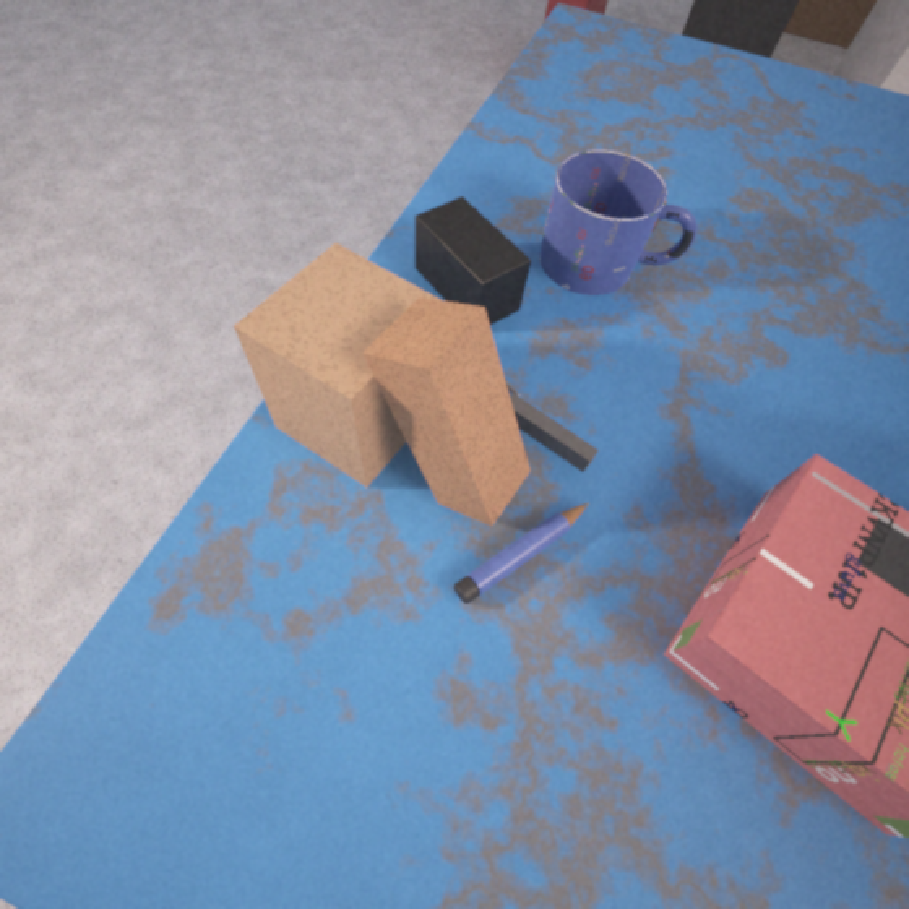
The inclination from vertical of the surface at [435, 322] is 66 degrees.
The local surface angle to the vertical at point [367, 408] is 0 degrees.
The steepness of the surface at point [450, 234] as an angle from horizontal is 1 degree.
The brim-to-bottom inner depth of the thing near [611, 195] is 6.4 cm.
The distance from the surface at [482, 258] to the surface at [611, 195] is 14.5 cm.
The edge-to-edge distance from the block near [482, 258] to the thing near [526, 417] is 6.9 cm.
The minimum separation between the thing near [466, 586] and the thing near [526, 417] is 2.4 cm.
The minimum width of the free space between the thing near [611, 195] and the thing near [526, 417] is 12.6 cm.
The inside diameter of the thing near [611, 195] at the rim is 7.8 cm.
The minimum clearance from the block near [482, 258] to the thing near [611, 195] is 4.2 cm.
